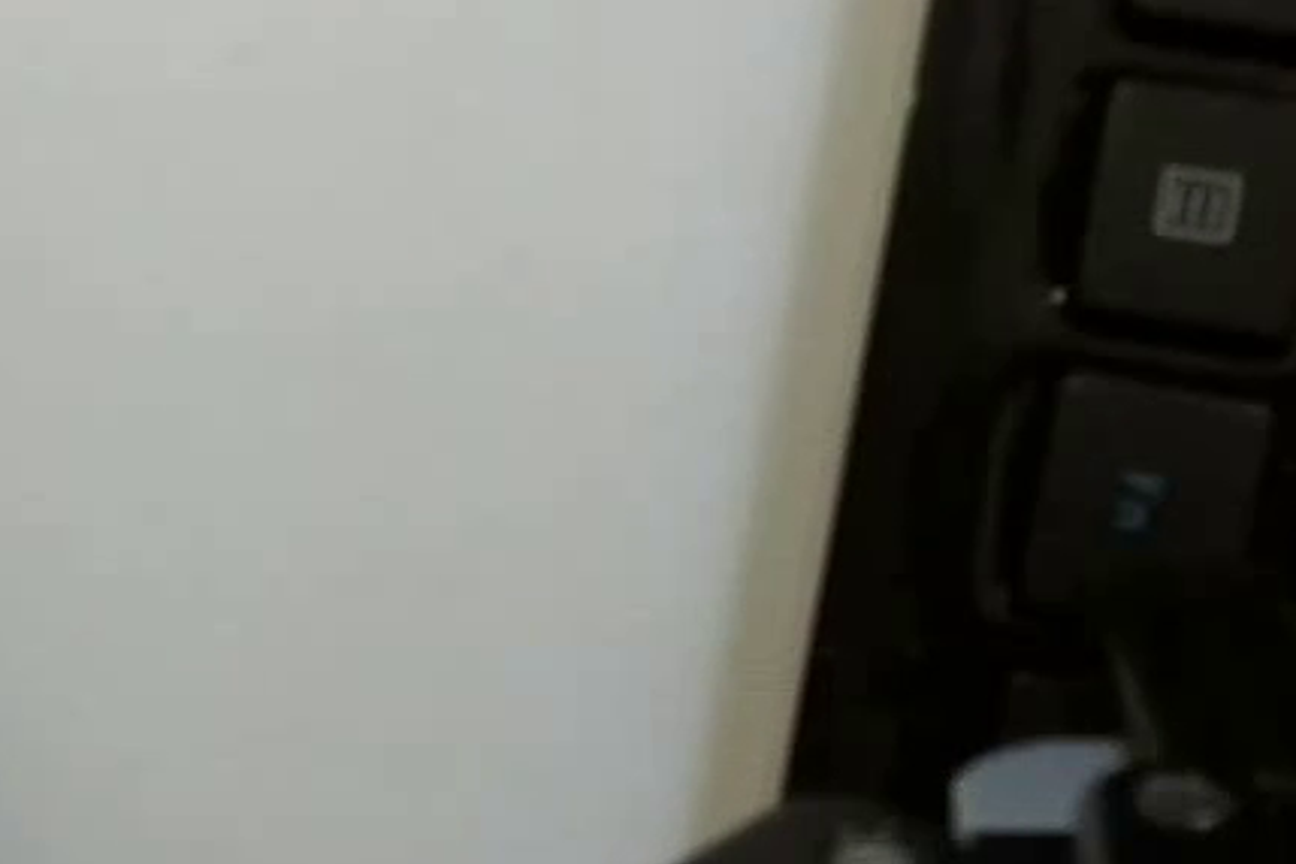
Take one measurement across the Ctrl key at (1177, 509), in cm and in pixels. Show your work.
Actual size ~ 1.7 cm
Opposite edges: (1038, 485), (1252, 522)
Apparent size = sqrt((1252 - 1038)**2 + (522 - 485)**2) = 217 px
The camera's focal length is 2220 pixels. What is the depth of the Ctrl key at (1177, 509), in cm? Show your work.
Depth = focal length * actual size / apparent size = 2220 * 1.7 / 217 = 17.4 cm
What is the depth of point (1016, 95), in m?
0.179
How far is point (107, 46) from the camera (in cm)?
19.0
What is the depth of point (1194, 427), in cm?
17.4
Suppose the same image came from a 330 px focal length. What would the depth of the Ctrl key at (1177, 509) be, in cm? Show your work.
Depth = focal length * actual size / apparent size = 330 * 1.7 / 217 = 2.6 cm
